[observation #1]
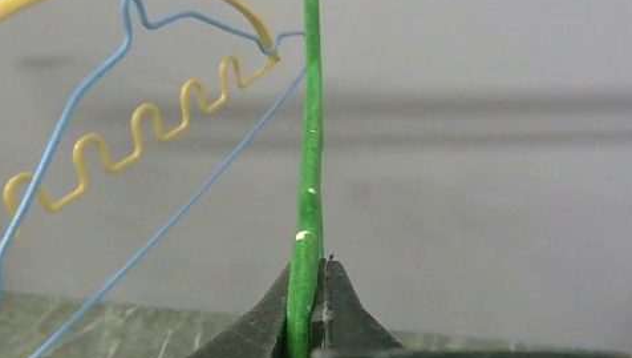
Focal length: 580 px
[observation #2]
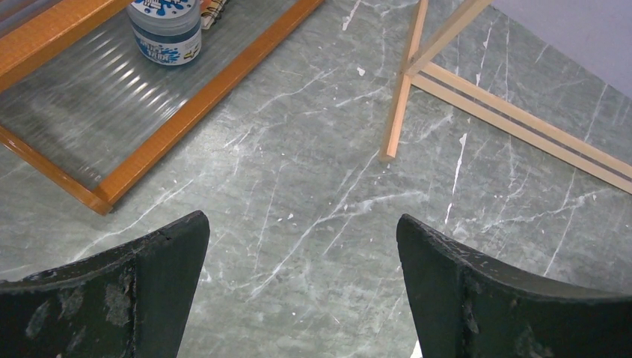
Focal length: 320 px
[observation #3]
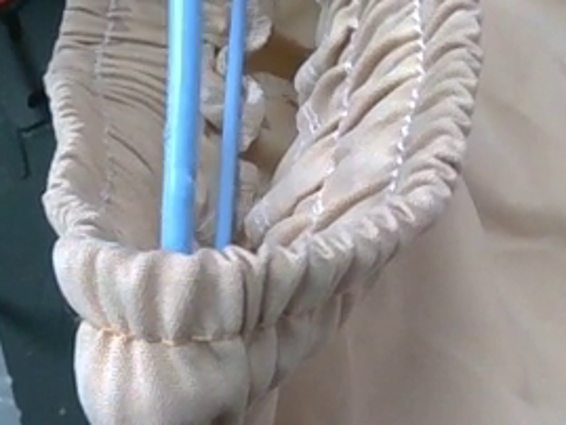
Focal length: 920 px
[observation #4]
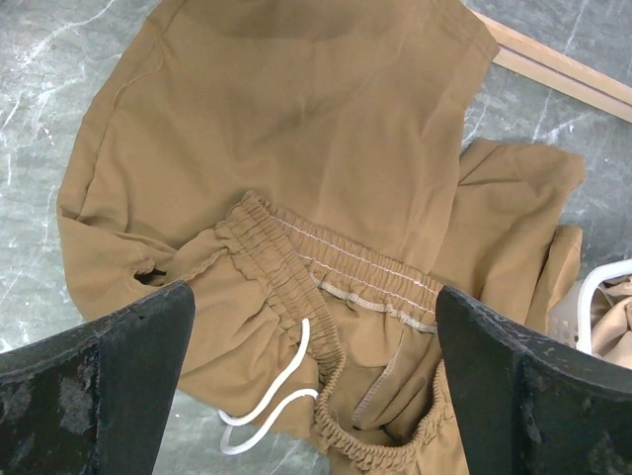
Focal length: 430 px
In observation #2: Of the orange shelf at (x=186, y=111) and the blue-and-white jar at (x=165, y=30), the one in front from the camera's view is the blue-and-white jar.
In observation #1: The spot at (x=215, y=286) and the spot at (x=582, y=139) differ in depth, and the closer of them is the spot at (x=582, y=139).
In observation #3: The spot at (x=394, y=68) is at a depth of 0.149 m.
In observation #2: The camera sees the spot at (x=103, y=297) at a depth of 0.075 m.
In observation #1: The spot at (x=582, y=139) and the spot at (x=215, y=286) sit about 0.462 m from each other.
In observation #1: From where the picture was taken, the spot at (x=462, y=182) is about 0.615 m away.
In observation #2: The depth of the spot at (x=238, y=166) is 0.354 m.
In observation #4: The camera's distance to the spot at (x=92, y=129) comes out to 0.298 m.
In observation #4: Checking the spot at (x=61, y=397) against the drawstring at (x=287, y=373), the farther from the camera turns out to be the drawstring at (x=287, y=373).
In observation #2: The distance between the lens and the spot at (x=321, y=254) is 0.357 m.
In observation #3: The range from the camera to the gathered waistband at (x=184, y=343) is 0.103 m.
